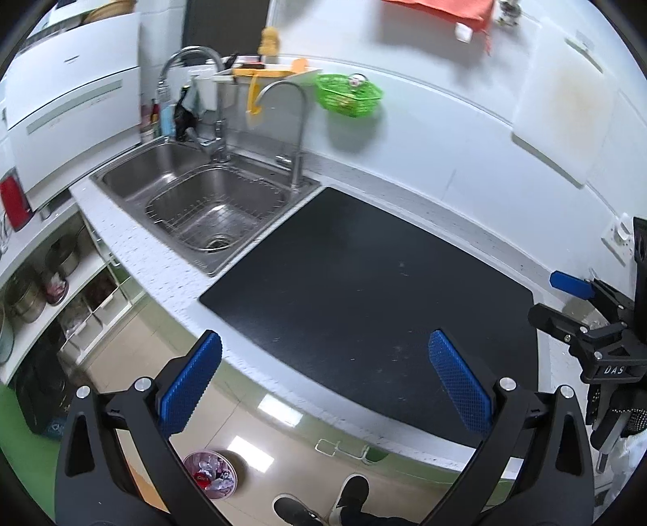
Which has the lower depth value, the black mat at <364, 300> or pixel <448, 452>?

pixel <448, 452>

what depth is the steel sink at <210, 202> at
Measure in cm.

70.1 cm

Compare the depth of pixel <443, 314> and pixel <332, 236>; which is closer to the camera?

pixel <443, 314>

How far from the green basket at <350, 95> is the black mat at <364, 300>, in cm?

41.5 cm

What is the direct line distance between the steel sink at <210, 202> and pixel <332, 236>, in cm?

43.4 cm

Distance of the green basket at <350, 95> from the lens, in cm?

43.7 cm

